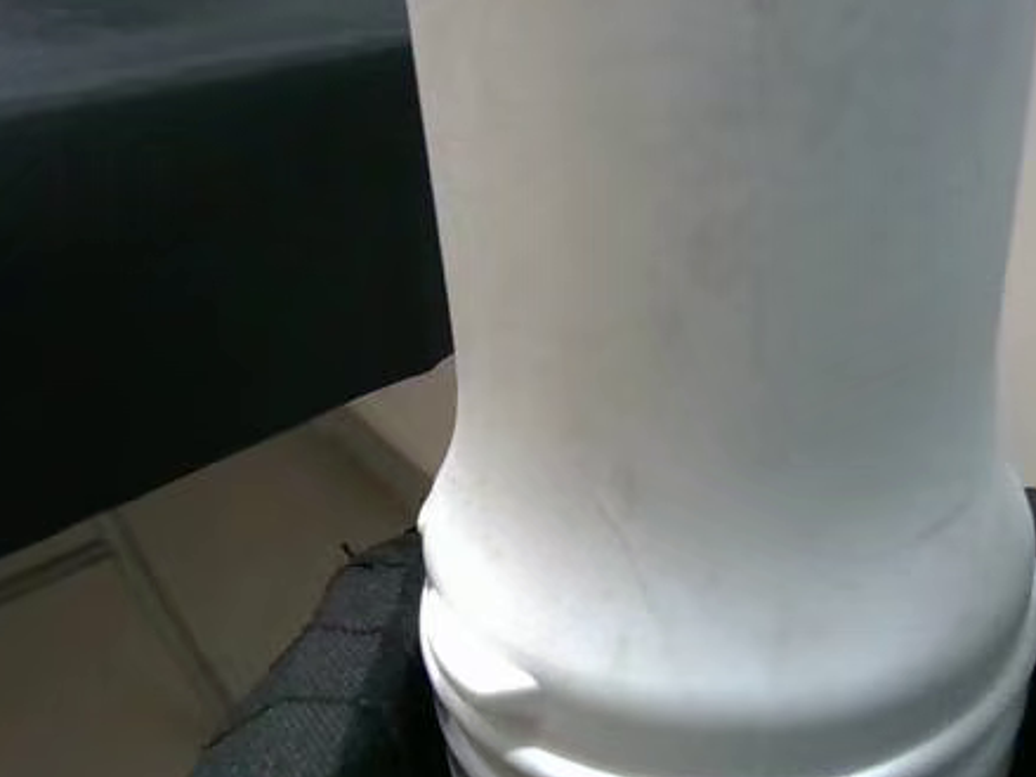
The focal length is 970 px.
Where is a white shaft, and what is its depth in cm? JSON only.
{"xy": [732, 615], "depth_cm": 5.9}
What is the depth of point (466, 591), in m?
0.07
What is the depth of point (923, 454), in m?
0.06
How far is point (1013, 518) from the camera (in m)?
0.07
